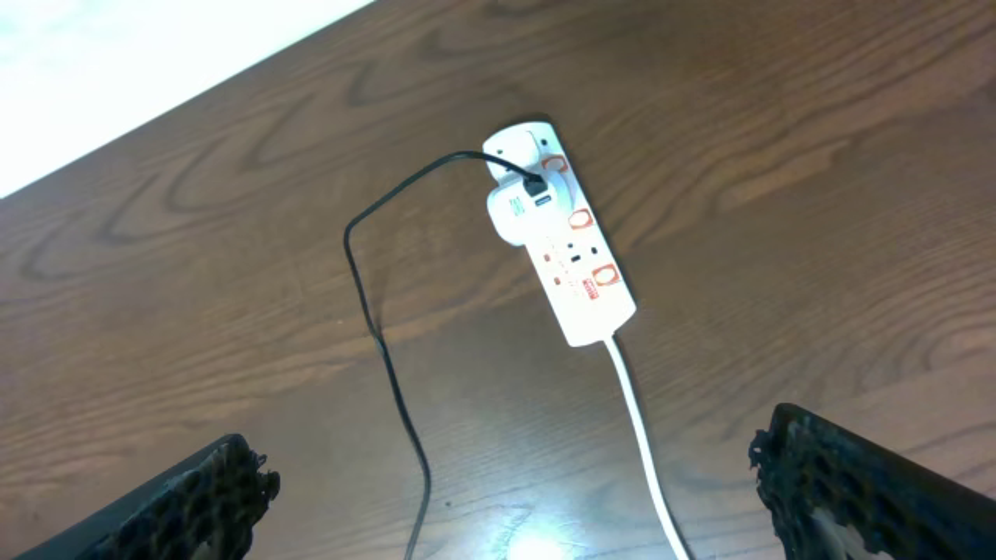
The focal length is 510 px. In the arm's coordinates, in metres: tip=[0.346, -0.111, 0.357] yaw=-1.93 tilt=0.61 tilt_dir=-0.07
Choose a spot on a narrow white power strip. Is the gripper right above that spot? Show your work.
Narrow white power strip: pixel (561, 257)
Where the gripper would land: (575, 379)
Error right in the picture ≈ -0.010 m
Error up in the picture ≈ 0.106 m
Picture right, in the arm's axes = (cos(yaw), sin(yaw)) = (cos(-1.93), sin(-1.93)) = (-0.352, -0.936)
Picture up, in the arm's axes = (-sin(yaw), cos(yaw)) = (0.936, -0.352)
Move = error right · picture right + error up · picture up = -0.010 · (-0.352, -0.936) + 0.106 · (0.936, -0.352) = (0.103, -0.028) m
Goal = tip + move = (0.346, -0.111) + (0.103, -0.028) = (0.449, -0.139) m
Distance to move = √(0.103² + (-0.028)²) = 0.107 m
Lined up (within 0.02 m)? 0.107 ≥ 0.02, so no
